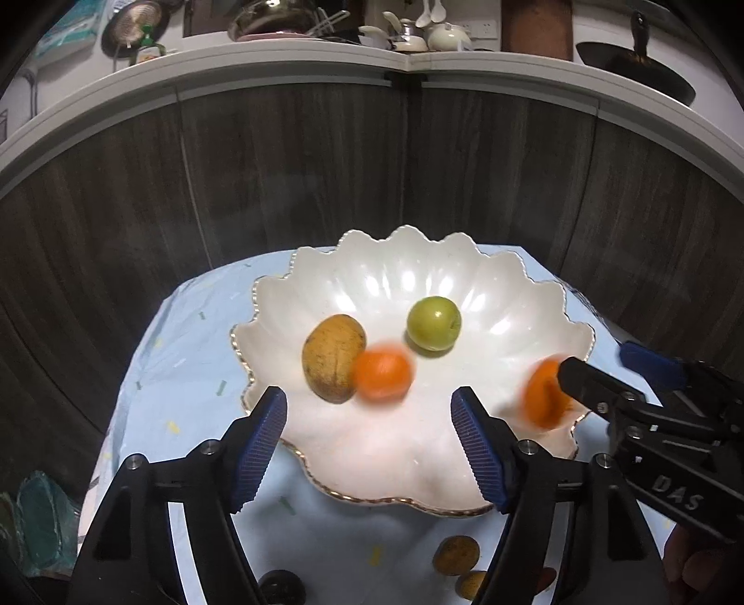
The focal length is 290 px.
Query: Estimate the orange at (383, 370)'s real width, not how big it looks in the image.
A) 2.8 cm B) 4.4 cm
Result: B
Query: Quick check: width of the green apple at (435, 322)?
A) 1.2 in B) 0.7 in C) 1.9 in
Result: C
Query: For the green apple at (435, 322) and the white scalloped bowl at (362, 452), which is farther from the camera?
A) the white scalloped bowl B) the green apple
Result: B
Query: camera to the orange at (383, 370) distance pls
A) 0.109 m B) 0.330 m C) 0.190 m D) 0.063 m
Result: C
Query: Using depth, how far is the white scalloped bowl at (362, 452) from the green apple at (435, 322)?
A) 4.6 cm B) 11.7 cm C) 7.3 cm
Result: B
